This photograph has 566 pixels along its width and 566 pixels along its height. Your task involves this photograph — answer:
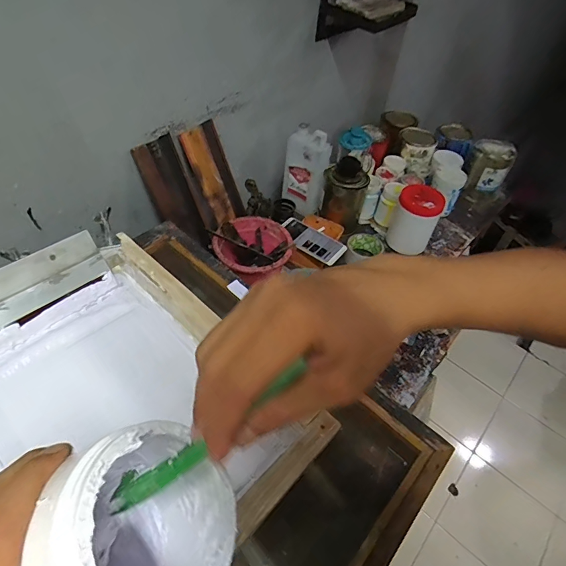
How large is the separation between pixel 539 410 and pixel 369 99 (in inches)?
52.35

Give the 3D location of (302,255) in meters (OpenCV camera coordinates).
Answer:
(0.045, -0.062, 0.915)

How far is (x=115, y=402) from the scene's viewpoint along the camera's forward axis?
52.5 cm

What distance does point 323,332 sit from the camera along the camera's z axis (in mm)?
182

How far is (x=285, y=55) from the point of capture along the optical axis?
2.966ft

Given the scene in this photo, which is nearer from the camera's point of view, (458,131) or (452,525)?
(458,131)

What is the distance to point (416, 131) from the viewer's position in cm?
112.4

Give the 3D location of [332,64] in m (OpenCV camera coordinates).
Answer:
(0.130, -0.568, 1.038)

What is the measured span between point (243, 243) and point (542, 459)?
4.960 feet

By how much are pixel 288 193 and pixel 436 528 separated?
1.174 m

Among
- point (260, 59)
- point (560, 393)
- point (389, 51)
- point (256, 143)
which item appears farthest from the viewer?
point (560, 393)

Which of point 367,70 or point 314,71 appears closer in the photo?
point 314,71

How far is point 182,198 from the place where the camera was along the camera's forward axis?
0.803m

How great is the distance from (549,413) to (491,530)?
524 millimetres

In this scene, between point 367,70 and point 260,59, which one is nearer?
point 260,59

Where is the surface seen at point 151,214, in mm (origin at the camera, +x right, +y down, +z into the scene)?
(-276, -142, 834)

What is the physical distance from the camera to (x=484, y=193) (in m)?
1.173

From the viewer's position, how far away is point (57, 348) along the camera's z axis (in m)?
0.550

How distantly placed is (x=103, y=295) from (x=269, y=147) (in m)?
0.597

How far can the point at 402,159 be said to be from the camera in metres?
1.111

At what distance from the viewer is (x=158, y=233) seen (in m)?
0.723

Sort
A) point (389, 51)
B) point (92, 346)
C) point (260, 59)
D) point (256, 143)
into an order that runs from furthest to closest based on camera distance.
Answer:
point (389, 51)
point (256, 143)
point (260, 59)
point (92, 346)

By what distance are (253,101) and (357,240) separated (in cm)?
40.3
